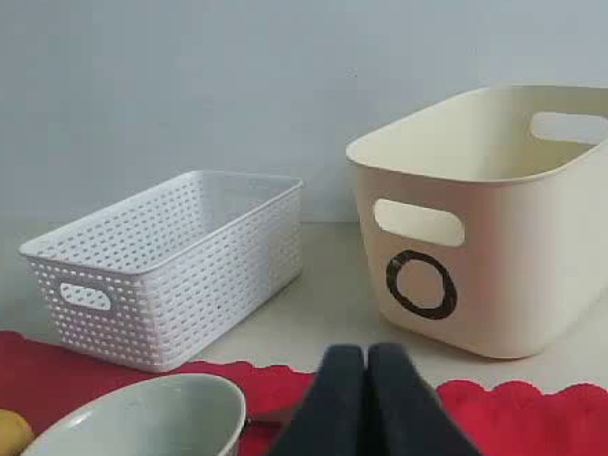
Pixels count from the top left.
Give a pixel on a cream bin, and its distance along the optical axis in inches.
<509, 218>, 16.2 inches
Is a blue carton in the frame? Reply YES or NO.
NO
